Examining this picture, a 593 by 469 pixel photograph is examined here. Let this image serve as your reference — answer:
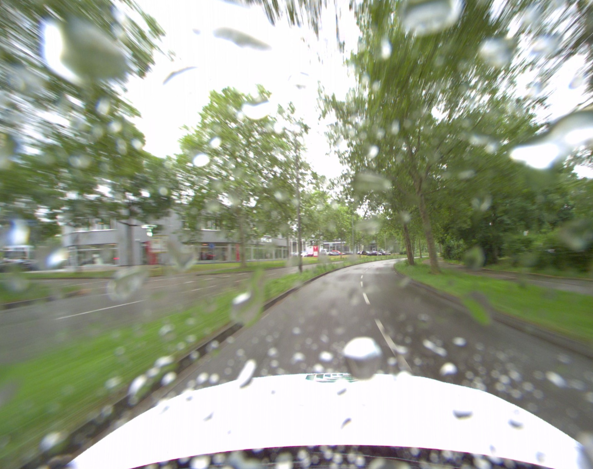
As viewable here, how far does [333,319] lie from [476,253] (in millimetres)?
29542

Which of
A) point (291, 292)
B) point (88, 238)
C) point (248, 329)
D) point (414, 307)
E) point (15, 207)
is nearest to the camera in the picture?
point (248, 329)

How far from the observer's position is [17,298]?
10.9 meters

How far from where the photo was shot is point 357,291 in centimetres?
1246

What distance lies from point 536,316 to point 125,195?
36.7m

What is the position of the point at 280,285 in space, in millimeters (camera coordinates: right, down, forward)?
(-618, 2065, 12814)

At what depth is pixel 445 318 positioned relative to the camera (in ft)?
22.8

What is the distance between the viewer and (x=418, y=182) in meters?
20.5

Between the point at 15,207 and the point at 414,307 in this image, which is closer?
the point at 414,307

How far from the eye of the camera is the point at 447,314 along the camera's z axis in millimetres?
7540

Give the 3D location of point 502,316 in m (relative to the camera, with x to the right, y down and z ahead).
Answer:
(4.94, 1.92, 6.90)

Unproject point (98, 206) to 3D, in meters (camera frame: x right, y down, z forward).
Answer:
(-18.03, -2.41, 31.03)

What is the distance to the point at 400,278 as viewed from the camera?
1976 cm

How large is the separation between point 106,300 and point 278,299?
5732 millimetres

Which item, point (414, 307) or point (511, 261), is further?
point (511, 261)

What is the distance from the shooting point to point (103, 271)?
30.4 metres

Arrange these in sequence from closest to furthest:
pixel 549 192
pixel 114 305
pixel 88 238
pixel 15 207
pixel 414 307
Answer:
pixel 414 307, pixel 114 305, pixel 549 192, pixel 15 207, pixel 88 238

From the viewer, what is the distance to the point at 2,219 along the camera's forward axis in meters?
32.4

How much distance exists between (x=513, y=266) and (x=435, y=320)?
68.6 ft

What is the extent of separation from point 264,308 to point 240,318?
1807 millimetres

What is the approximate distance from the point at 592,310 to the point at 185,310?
8.86m

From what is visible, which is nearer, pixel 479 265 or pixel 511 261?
pixel 511 261

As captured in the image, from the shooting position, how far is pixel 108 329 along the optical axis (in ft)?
17.1
